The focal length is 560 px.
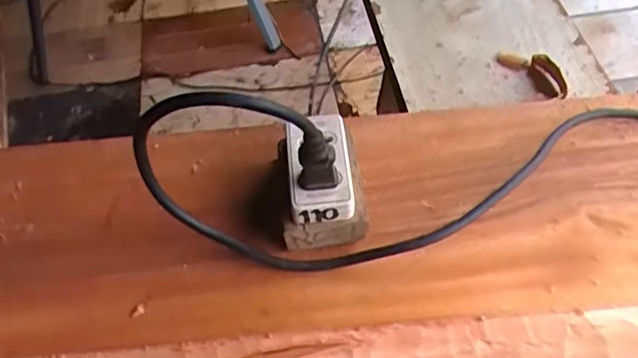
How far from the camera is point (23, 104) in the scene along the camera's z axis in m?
1.645

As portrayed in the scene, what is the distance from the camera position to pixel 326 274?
395mm

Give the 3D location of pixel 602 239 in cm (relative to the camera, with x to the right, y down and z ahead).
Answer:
(20.5, 4.4, 40.4)

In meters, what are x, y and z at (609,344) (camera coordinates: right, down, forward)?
(0.190, 0.108, 0.366)

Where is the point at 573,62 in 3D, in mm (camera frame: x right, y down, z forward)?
(244, -112, 536)

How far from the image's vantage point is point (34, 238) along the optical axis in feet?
1.417

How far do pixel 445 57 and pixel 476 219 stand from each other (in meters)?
0.196

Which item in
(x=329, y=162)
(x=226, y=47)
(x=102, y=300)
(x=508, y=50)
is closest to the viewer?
(x=329, y=162)

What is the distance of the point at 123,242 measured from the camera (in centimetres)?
42.8

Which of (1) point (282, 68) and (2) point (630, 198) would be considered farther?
(1) point (282, 68)

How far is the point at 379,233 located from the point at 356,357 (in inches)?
3.59

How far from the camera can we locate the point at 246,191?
1.473ft

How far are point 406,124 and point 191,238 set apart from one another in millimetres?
195

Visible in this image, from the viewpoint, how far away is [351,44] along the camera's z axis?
6.013ft

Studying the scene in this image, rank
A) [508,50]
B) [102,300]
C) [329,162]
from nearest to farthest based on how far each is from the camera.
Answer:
1. [329,162]
2. [102,300]
3. [508,50]

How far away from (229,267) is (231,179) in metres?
0.085

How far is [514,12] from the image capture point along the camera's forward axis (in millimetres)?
573

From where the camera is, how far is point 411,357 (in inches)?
14.38

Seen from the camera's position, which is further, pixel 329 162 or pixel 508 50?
pixel 508 50

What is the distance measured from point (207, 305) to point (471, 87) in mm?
312

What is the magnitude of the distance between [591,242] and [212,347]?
0.277m

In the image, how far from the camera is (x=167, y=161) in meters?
0.466

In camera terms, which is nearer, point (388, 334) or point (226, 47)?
point (388, 334)
